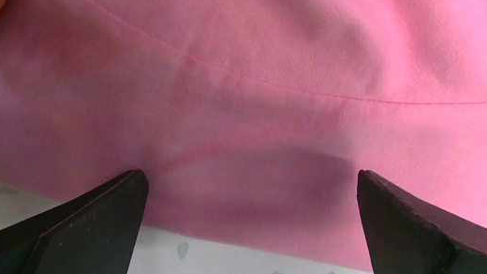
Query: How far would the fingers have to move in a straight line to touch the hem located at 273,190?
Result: 0.017 m
